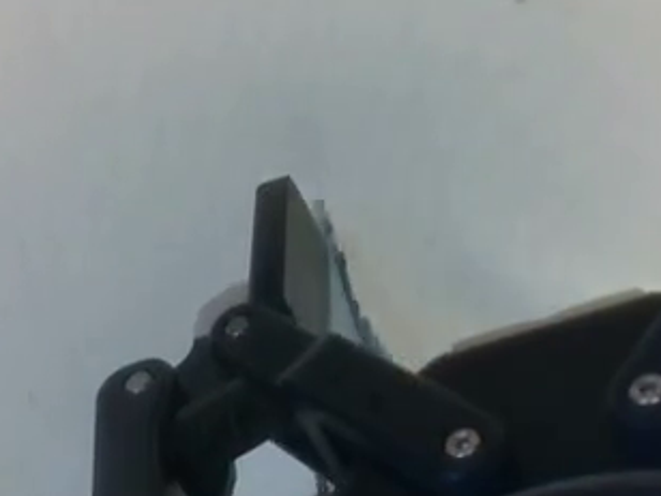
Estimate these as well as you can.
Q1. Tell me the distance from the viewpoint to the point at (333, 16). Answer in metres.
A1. 0.413 metres

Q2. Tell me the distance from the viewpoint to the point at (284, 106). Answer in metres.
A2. 0.434 metres

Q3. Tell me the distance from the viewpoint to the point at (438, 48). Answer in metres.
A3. 0.417 metres

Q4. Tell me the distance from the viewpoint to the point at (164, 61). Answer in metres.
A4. 0.427 metres

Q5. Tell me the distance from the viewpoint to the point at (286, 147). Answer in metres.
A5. 0.444 metres

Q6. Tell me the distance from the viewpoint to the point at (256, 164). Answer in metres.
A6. 0.449 metres

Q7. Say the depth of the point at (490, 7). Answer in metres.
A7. 0.407 metres

